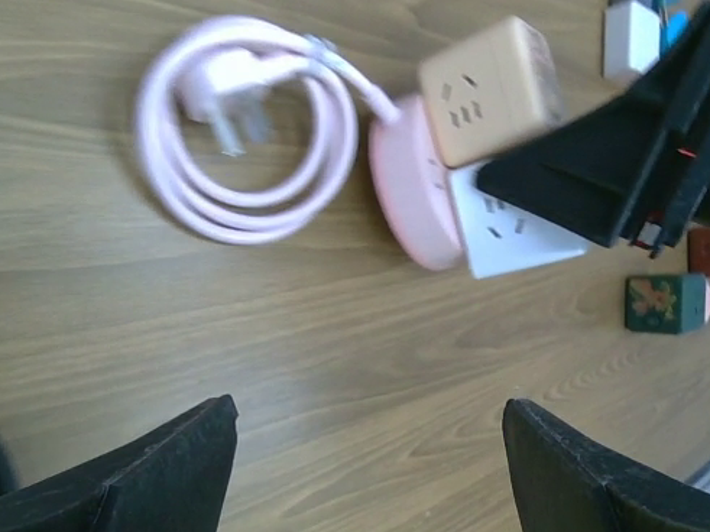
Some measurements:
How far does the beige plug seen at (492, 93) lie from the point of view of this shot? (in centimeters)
26.9 centimeters
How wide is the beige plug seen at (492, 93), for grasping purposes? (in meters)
0.068 meters
